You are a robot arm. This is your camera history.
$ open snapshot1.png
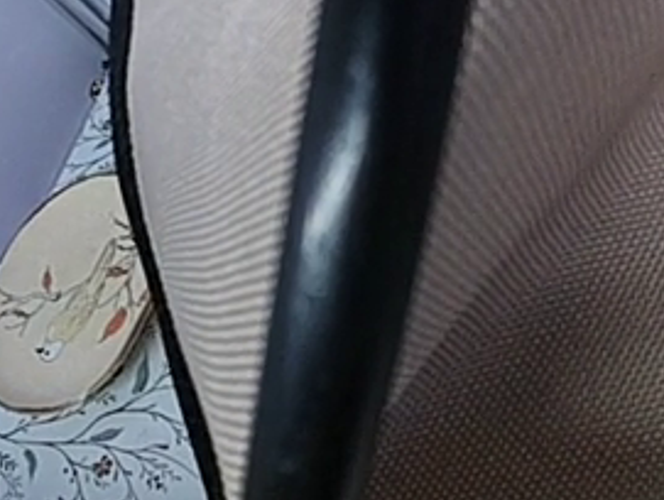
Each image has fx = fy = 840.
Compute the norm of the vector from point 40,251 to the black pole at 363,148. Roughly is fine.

That's roughly 0.64 metres.

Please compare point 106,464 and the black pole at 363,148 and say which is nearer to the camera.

It's the black pole at 363,148.

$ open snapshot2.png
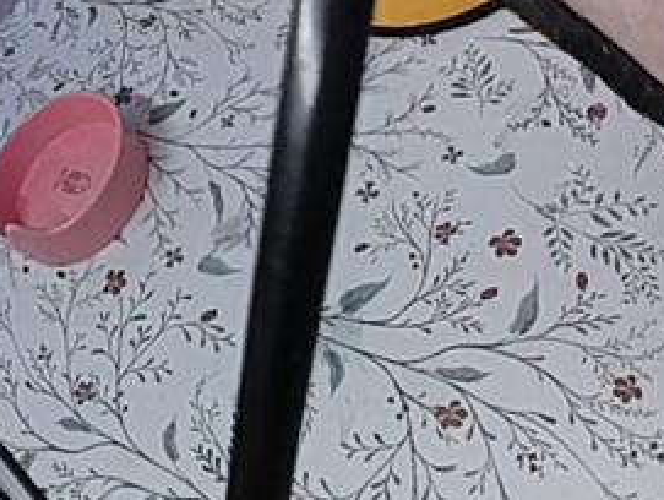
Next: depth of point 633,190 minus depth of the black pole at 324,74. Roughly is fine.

Looks like 0.36 metres.

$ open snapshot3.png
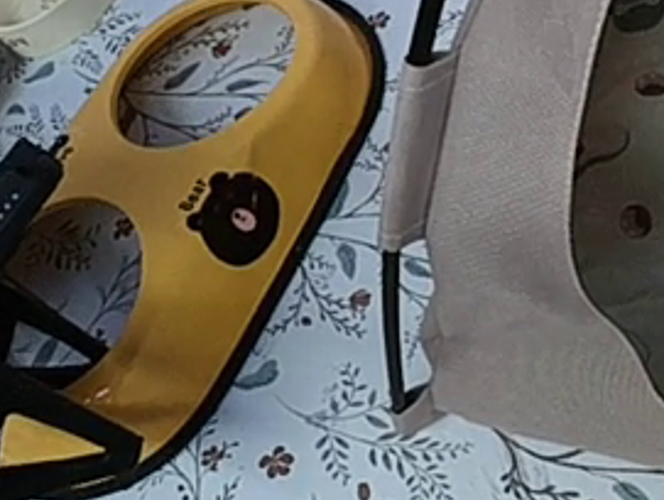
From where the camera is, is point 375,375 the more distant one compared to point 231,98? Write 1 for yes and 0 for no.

0

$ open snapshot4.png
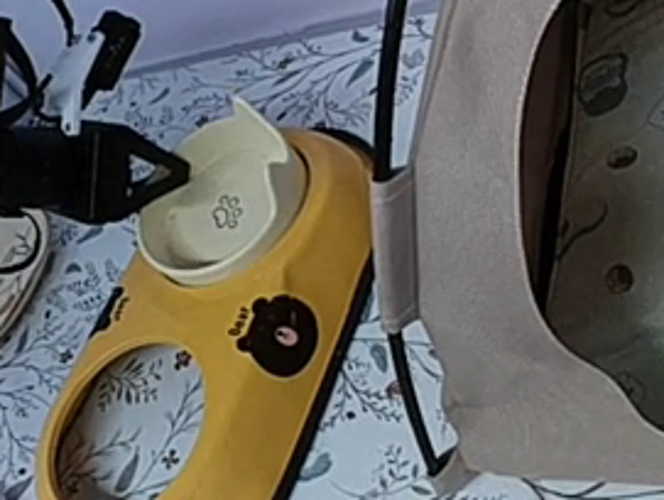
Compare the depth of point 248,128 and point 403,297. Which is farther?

Point 248,128 is the more distant one.

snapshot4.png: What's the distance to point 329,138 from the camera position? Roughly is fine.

Around 0.59 metres.

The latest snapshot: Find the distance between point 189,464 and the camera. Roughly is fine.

The depth is 0.47 metres.

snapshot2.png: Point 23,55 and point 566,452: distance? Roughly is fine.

roughly 0.58 metres

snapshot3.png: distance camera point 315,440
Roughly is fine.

About 0.40 metres from the camera.

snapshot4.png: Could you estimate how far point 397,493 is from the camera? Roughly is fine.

About 0.44 metres from the camera.

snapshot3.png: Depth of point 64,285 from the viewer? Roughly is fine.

0.51 metres or so.

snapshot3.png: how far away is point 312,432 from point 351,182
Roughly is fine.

That's roughly 0.15 metres.

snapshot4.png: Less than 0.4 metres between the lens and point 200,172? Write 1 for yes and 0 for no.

0

